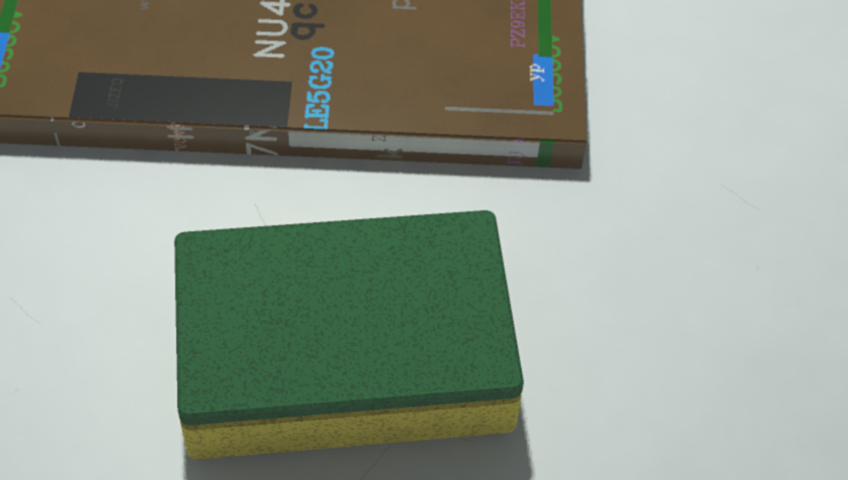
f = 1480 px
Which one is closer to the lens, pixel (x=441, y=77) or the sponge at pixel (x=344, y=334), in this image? the sponge at pixel (x=344, y=334)
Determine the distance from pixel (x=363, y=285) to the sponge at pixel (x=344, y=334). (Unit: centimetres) 1.7 cm
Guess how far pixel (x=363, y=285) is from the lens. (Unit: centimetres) 42.2 cm
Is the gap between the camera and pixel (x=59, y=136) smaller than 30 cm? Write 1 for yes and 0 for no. 0
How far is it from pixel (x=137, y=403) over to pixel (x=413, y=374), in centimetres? 8.4 cm
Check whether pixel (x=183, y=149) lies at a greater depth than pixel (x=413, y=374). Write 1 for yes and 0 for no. 1
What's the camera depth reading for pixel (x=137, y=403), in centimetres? 42.9 cm
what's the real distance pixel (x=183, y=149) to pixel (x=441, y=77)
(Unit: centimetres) 8.8 cm
